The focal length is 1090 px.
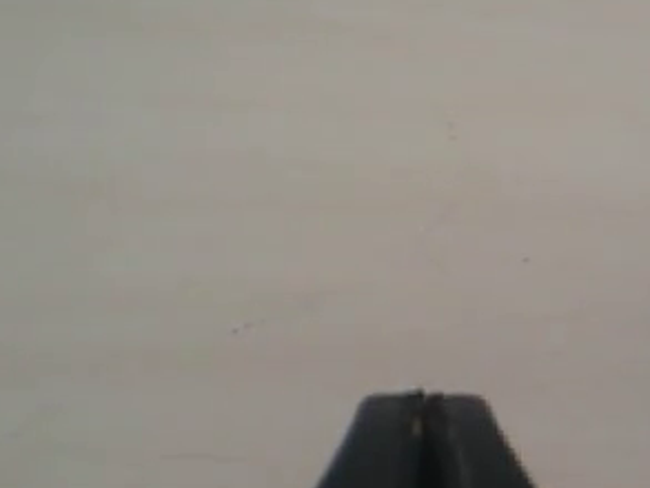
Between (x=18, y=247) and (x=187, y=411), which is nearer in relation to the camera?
(x=187, y=411)

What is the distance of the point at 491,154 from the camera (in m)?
0.480

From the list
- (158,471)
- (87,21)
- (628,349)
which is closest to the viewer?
(158,471)

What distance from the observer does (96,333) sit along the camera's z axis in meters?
0.385

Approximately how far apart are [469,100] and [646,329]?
16.3cm

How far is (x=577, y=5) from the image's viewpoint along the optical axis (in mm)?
601

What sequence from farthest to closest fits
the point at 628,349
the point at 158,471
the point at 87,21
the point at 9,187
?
the point at 87,21 > the point at 9,187 > the point at 628,349 > the point at 158,471

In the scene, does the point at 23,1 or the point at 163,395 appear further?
the point at 23,1

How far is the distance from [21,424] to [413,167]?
0.197 metres

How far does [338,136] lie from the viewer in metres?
0.485

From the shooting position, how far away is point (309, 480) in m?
0.339

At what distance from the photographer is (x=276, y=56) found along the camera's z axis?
0.539 m

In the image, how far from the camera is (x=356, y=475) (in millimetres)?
97

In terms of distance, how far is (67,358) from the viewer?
0.375 m

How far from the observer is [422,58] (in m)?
0.544

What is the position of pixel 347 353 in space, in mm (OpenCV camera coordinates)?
(8, 38, 381)

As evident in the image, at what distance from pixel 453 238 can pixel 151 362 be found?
0.130 metres

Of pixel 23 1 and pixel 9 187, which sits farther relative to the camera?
pixel 23 1

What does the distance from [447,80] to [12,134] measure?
20.1cm

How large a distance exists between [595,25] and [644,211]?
0.557ft

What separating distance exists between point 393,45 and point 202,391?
0.251 meters

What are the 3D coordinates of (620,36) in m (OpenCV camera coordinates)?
(0.159, -0.112, 0.575)

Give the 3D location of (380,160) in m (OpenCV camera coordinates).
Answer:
(0.024, -0.036, 0.473)
